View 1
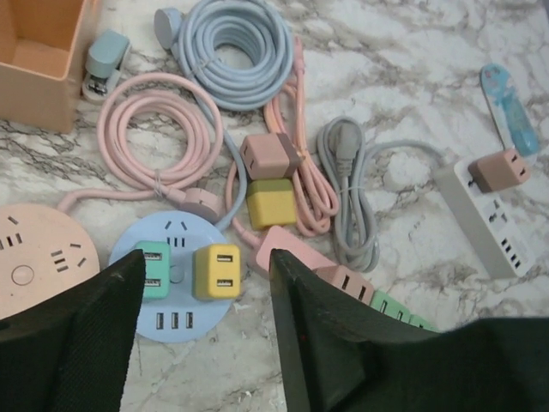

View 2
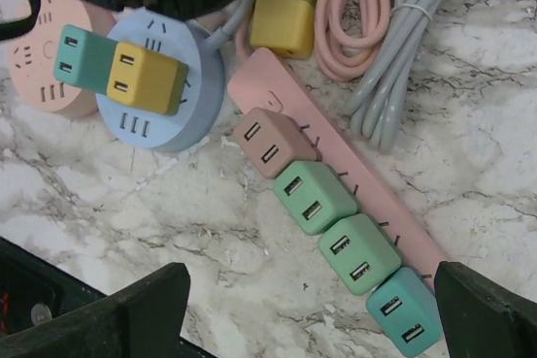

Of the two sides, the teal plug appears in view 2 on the right.
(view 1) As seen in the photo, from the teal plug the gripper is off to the right.
